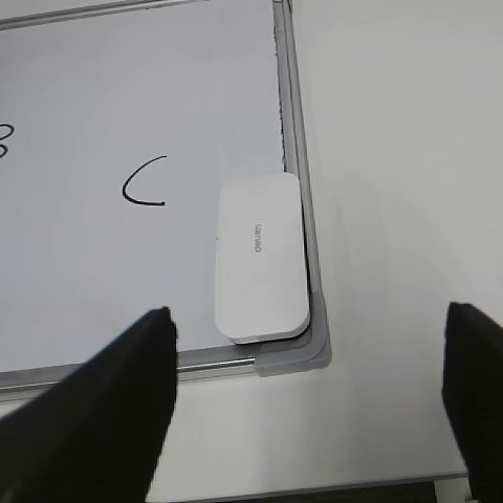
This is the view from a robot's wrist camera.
Teleop here, how wide is the white plastic eraser @ (262, 304) so I can set the jaws? A rough figure will do. Don't use digits. Answer: Six centimetres
